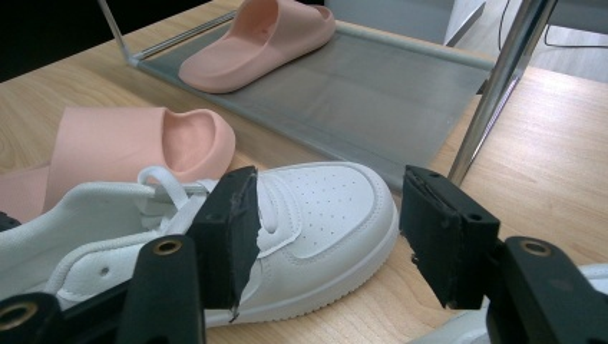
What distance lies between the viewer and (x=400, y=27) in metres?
1.702

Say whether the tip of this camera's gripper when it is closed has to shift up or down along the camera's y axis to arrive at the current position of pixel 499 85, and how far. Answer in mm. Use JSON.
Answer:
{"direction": "up", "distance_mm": 54}

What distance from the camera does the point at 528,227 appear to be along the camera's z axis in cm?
24.5

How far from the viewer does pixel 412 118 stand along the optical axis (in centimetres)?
34.1

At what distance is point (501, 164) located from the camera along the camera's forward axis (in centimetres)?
29.1

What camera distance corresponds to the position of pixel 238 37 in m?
0.441

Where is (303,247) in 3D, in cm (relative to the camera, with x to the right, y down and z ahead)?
(0.0, 4.3, 17.7)

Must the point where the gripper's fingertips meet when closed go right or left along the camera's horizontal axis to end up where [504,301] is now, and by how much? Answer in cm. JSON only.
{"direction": "right", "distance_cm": 3.4}

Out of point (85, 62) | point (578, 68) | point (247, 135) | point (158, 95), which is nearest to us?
point (247, 135)

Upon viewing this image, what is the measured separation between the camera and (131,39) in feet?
1.760

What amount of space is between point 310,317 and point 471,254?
160mm

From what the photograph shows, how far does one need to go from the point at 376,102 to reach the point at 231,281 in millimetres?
326

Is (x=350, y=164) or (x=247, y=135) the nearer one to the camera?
(x=350, y=164)

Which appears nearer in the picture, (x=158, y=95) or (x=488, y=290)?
(x=488, y=290)

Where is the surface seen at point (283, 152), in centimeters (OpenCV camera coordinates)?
(-2.1, -1.9, 31.8)

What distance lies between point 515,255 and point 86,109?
0.984ft

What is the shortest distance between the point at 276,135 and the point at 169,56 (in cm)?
26.4

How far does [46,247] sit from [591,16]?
1.842 meters

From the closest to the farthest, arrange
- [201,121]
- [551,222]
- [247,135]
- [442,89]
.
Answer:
[551,222]
[201,121]
[247,135]
[442,89]

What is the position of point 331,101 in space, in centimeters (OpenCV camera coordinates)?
(3.4, -8.4, 37.2)

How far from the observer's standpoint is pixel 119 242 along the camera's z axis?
135mm

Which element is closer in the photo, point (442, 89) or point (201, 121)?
point (201, 121)

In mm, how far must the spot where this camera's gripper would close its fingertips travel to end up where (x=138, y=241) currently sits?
82

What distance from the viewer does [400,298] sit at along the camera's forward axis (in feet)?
0.694

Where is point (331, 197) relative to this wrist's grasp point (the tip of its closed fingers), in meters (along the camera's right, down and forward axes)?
(0.009, 0.010, 0.087)

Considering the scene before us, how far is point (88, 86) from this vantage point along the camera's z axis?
0.434m

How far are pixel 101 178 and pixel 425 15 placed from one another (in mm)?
1760
